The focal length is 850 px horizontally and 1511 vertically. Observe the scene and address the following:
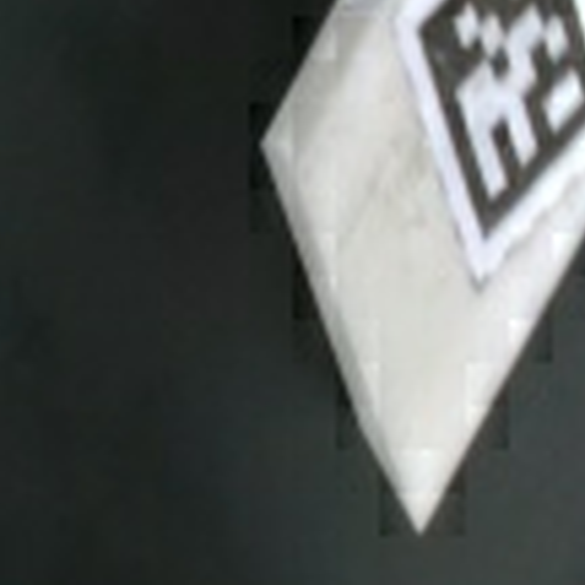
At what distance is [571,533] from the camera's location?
6.55 inches

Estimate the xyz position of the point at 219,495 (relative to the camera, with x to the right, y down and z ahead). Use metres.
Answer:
(-0.013, 0.021, 0.155)

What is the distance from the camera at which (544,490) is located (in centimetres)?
16.5

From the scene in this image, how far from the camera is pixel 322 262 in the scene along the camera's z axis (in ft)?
0.390

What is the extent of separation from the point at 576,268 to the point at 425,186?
0.055 m

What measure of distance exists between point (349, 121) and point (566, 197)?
3.2cm

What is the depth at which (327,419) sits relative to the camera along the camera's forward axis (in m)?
0.157

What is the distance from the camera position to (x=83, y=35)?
0.472 ft

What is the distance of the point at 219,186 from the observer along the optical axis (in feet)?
0.492

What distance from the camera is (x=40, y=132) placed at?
0.473 ft

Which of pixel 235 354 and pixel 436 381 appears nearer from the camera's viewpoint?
pixel 436 381

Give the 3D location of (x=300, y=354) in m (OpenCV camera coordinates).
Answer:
(0.001, 0.006, 0.155)

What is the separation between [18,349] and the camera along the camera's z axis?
147 mm

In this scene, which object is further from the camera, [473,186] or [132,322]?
[132,322]

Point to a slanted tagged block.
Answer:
[473,100]

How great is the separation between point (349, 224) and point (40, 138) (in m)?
0.058

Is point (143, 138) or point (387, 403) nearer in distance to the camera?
point (387, 403)

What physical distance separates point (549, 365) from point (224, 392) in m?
0.061
